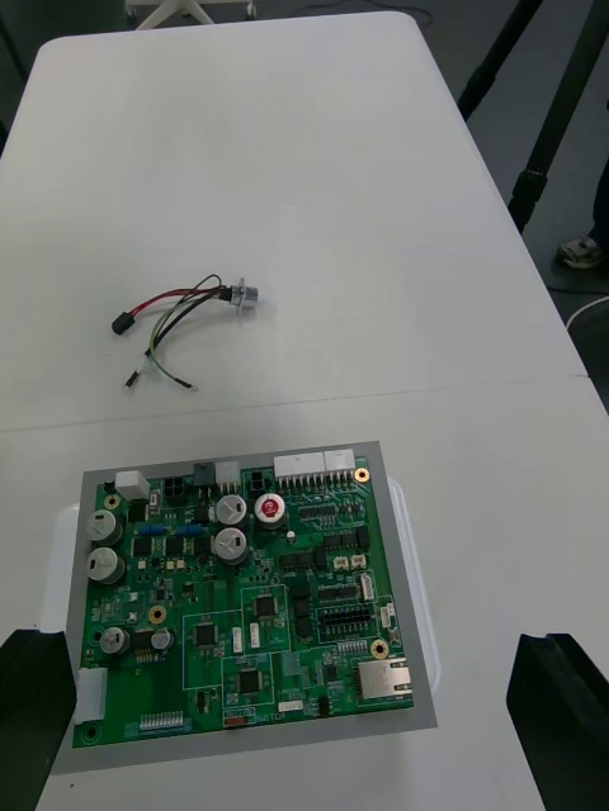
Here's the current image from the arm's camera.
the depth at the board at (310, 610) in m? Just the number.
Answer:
0.273
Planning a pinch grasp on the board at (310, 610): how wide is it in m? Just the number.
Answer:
0.171
